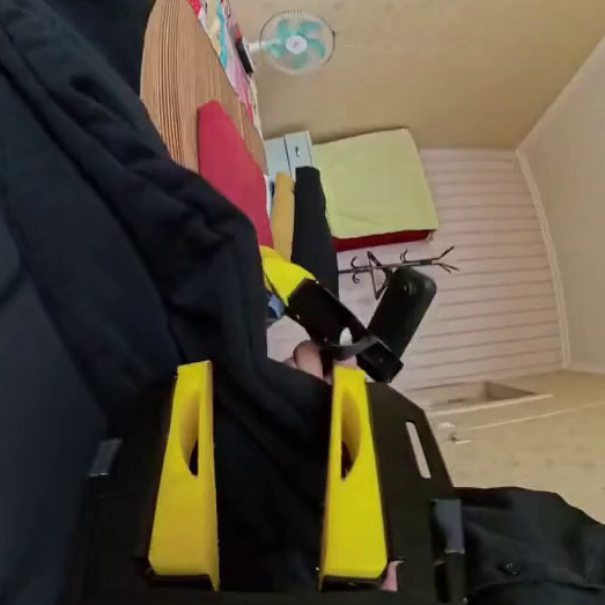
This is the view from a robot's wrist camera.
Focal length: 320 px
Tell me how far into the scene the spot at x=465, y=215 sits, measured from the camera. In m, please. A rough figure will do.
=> roughly 3.27 meters
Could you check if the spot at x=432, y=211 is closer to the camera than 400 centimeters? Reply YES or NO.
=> YES
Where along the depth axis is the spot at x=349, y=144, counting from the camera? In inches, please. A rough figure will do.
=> roughly 119 inches
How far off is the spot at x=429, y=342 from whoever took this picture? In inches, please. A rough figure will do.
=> roughly 125 inches
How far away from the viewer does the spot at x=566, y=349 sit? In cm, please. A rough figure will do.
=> roughly 297 centimeters
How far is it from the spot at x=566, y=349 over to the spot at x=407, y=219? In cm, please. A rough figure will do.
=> roughly 231 centimeters
